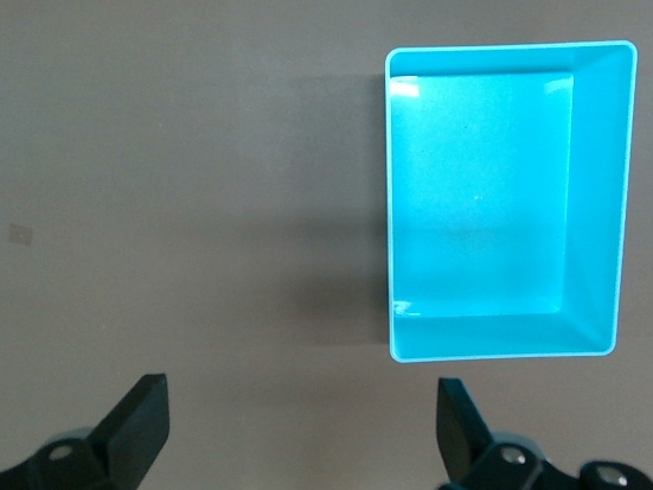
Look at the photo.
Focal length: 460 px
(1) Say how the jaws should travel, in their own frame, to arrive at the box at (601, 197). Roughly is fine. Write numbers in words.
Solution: Twelve inches to the right, two inches up, thirteen inches forward
